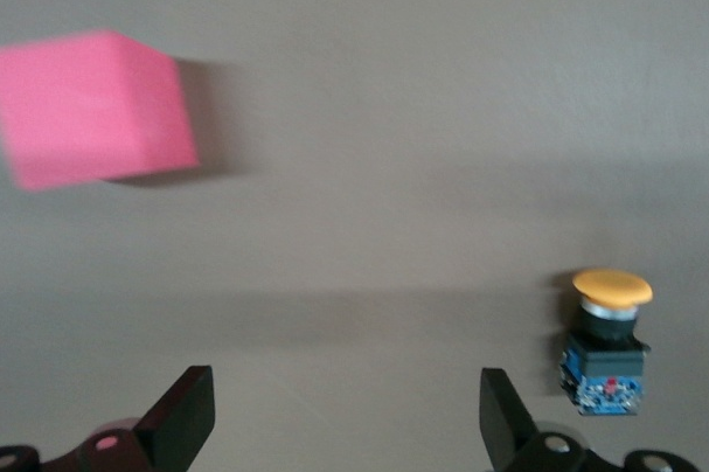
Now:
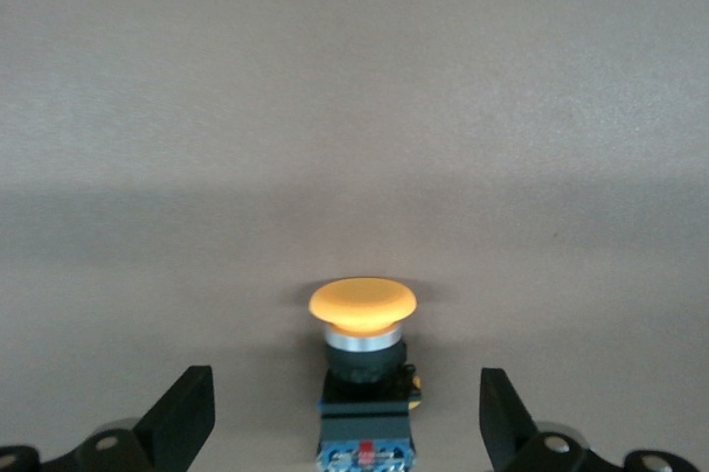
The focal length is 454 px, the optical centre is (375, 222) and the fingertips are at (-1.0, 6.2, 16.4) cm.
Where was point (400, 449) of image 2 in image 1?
[633, 383]
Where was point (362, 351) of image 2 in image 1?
[611, 319]
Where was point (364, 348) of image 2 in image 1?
[612, 318]
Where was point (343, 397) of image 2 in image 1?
[595, 349]
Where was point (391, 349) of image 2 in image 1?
[631, 322]
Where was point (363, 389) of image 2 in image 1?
[610, 343]
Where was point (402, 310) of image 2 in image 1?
[643, 297]
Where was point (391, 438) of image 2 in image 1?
[628, 376]
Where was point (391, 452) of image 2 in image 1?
[627, 385]
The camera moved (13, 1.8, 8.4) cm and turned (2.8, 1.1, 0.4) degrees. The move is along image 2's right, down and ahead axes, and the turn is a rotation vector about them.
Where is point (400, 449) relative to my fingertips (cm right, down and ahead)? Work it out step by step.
In image 1: (633, 383)
Lens distortion: small
Without the rotation = (633, 383) rotated by (-2.8, -1.1, -0.4) degrees = (627, 405)
Disparity in x = 627 - 400 = 227 px
Pixels from centre = 627 - 375 = 252 px
Depth = (focal length · move right - pixels from centre · move ahead) / disparity = (454 · 13 - 252 · 8.4) / 227 = (5902 - 2116.8) / 227 = 3785.2 / 227 = 16.7 cm
Right of the camera = (x - centre x) · depth / focal length = (400 - 375) · 16.7 / 454 = 0.9 cm
Down from the camera = (y - centre y) · depth / focal length = (449 - 222) · 16.7 / 454 = 8.3 cm
From the fingertips = (right, down, depth) - fingertips = (0.9, 8.3, 16.7) - (-1.0, 6.2, 16.4) = (1.9, 2.1, 0.3) cm
If I closed now, would that point be between the fingertips? no
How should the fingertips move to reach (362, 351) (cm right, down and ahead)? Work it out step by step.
In image 1: (611, 319)
Lens distortion: small
Without the rotation = (611, 319) rotated by (-2.8, -1.1, -0.4) degrees = (603, 340)
Disparity in x = 603 - 362 = 241 px
Pixels from centre = 603 - 375 = 228 px
Depth = (focal length · move right - pixels from centre · move ahead) / disparity = (454 · 13 - 228 · 8.4) / 241 = (5902 - 1915.2) / 241 = 3986.8 / 241 = 16.5 cm
Right of the camera = (x - centre x) · depth / focal length = (362 - 375) · 16.5 / 454 = -0.5 cm
Down from the camera = (y - centre y) · depth / focal length = (351 - 222) · 16.5 / 454 = 4.7 cm
From the fingertips = (right, down, depth) - fingertips = (-0.5, 4.7, 16.5) - (-1.0, 6.2, 16.4) = (0.5, -1.5, 0.1) cm
If I closed now, would that point be between the fingertips? maybe
